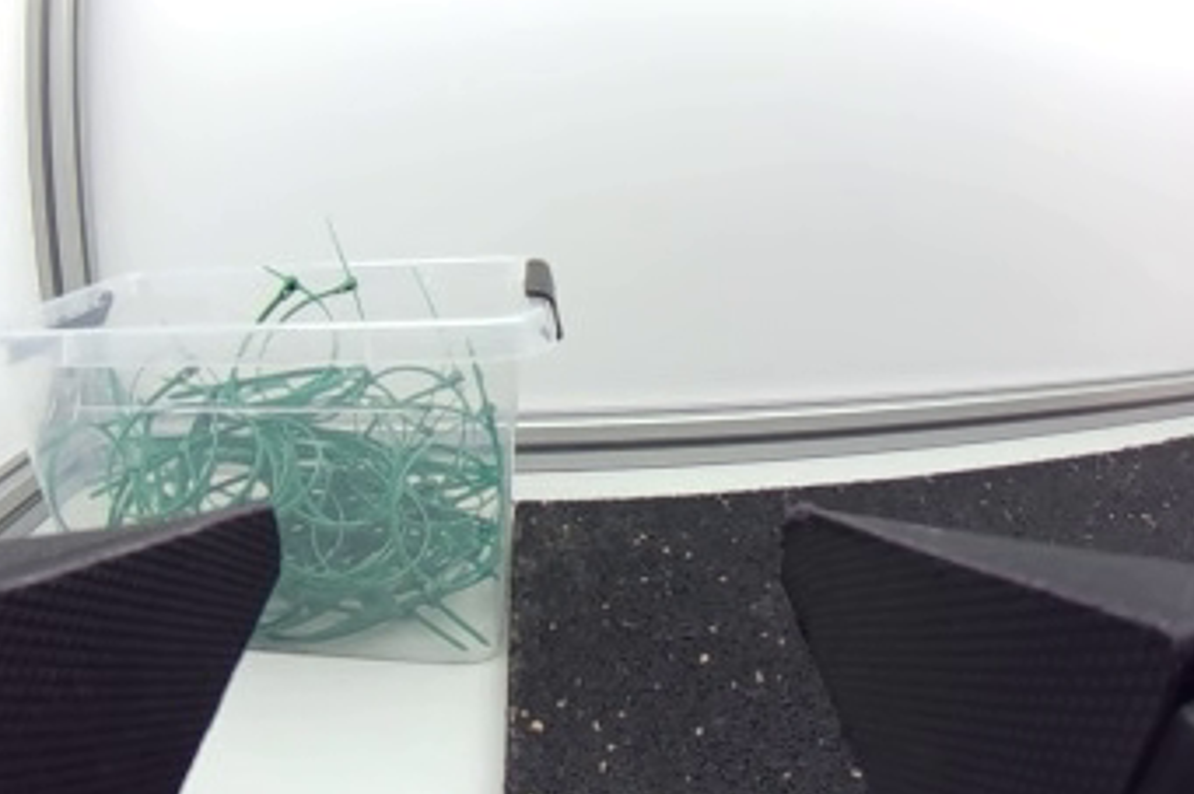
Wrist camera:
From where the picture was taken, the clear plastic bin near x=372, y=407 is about 319 millimeters away.
